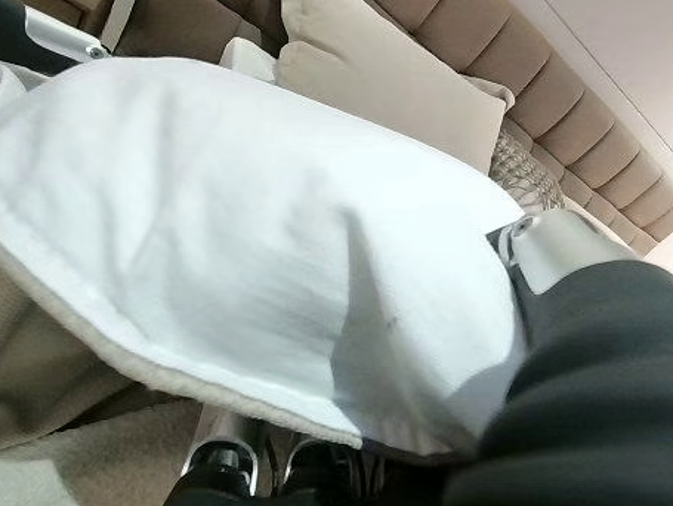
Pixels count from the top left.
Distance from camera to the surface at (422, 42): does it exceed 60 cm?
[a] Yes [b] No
[a] Yes

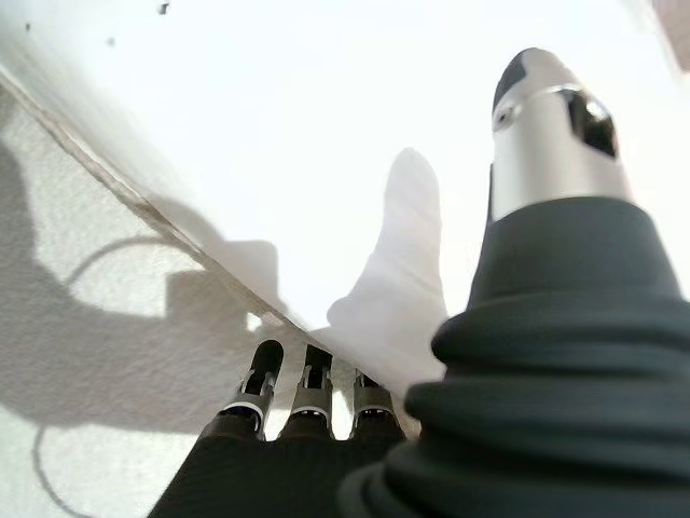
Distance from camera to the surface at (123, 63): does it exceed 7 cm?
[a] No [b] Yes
[b] Yes

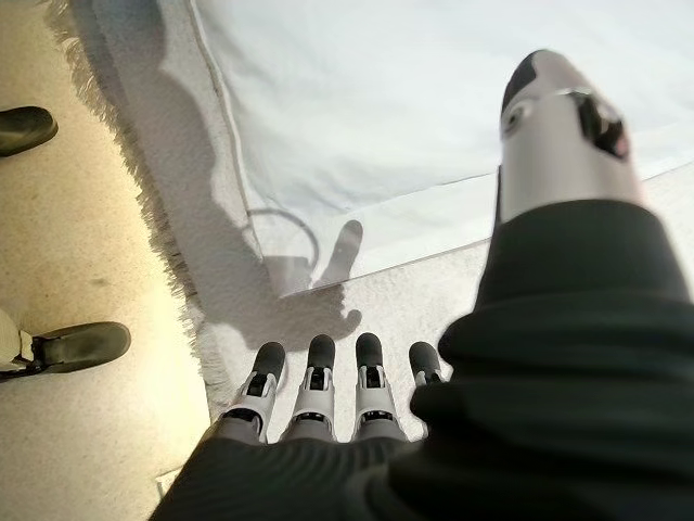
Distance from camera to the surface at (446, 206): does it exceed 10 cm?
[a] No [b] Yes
[b] Yes

